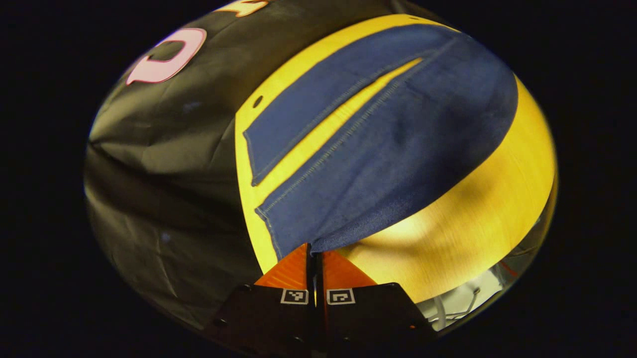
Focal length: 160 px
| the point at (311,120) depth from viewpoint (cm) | 25.2 |
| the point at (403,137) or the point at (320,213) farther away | point at (320,213) |
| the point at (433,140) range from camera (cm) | 13.1 |
